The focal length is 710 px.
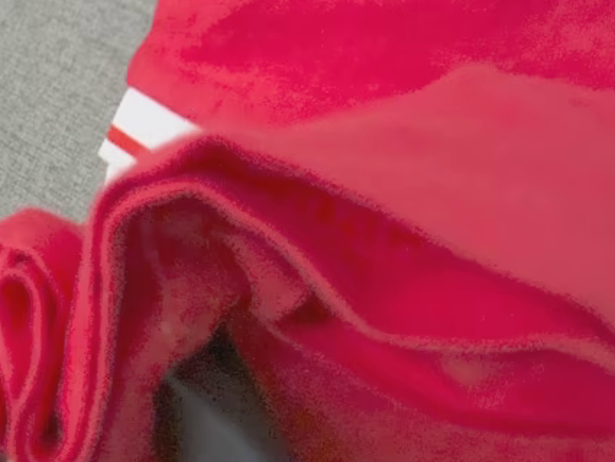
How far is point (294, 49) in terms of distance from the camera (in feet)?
0.478

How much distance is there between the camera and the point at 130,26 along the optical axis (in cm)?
17.9

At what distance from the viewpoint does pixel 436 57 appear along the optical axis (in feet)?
0.469

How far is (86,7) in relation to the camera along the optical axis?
18.5 centimetres

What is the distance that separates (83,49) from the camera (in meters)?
0.182

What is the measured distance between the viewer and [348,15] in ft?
0.476

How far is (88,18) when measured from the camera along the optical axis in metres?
0.184
